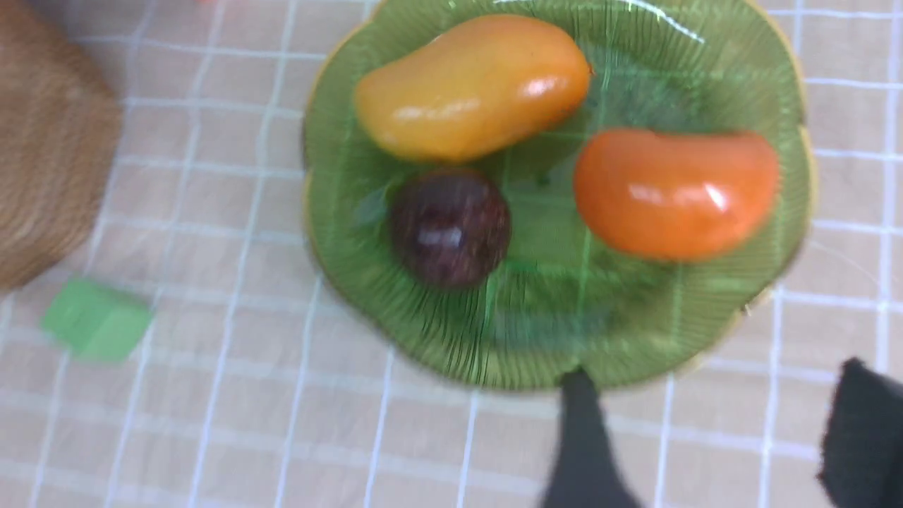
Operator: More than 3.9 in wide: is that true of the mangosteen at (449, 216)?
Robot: nope
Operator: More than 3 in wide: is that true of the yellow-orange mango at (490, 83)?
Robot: nope
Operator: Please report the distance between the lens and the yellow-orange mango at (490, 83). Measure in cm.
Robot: It's about 30.7 cm away.
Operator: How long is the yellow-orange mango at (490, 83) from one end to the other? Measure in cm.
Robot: Best guess, 11.3 cm.
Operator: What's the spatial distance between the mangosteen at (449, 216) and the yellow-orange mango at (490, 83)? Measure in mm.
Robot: They're about 69 mm apart.
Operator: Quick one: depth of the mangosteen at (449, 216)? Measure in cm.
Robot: The camera is 29.4 cm from the mangosteen at (449, 216).
